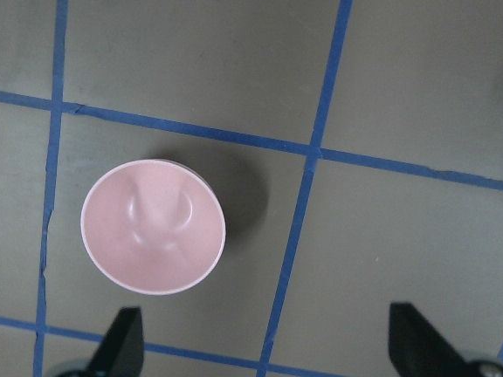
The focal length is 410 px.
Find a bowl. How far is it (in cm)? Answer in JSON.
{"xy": [153, 224], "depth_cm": 38.6}
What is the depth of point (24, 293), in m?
0.41
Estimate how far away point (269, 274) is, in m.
0.40
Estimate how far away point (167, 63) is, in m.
0.35
